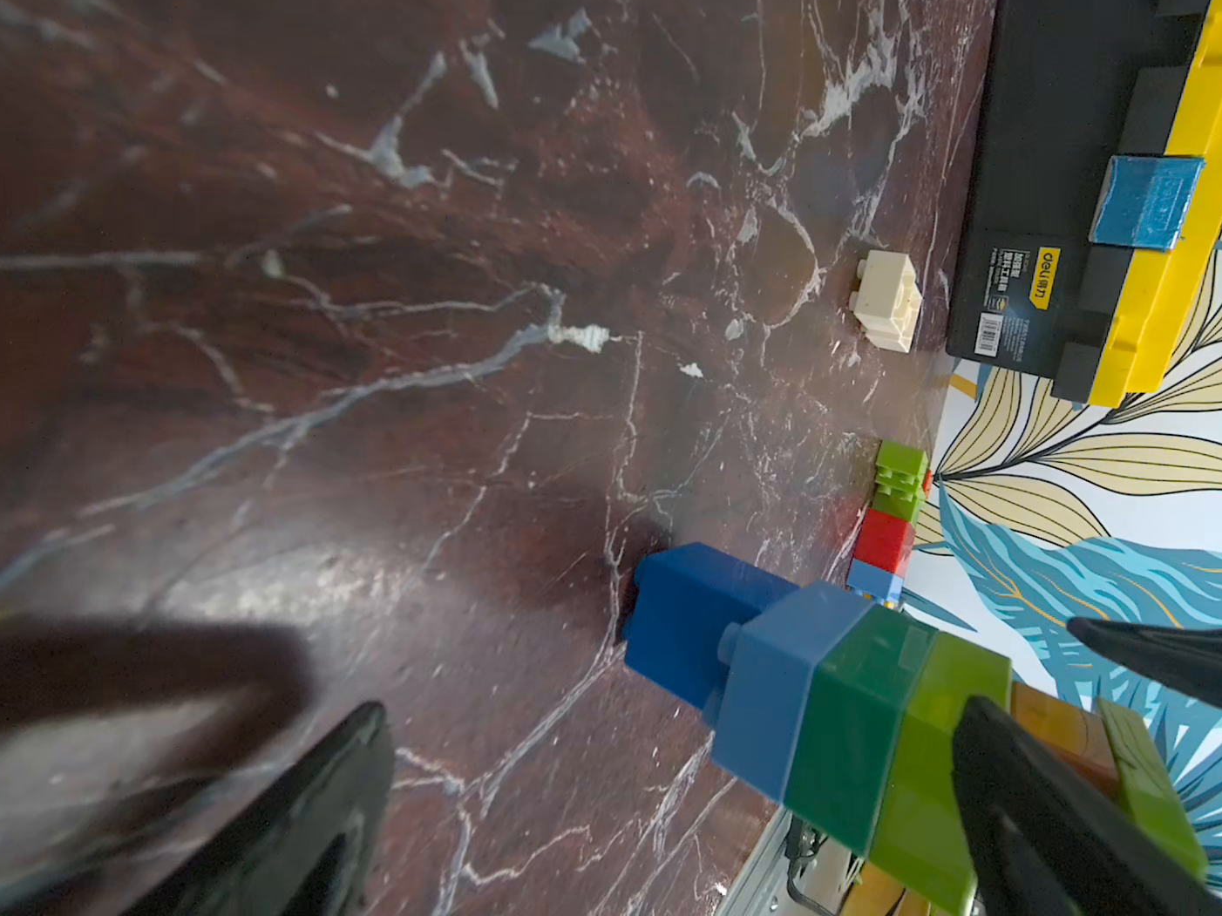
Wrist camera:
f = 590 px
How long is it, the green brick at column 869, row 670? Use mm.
53
